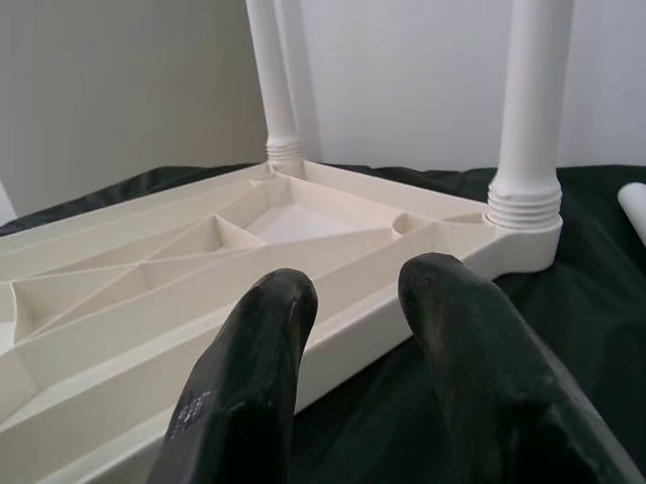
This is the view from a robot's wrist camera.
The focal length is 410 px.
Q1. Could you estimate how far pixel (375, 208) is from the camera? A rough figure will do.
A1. 313 millimetres

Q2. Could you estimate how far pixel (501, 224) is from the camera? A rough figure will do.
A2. 240 millimetres

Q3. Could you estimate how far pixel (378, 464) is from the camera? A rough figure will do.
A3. 151 millimetres

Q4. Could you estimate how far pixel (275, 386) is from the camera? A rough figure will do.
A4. 62 millimetres

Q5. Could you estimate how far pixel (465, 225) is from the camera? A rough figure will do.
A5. 244 millimetres

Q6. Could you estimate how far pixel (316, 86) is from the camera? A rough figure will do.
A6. 557 millimetres

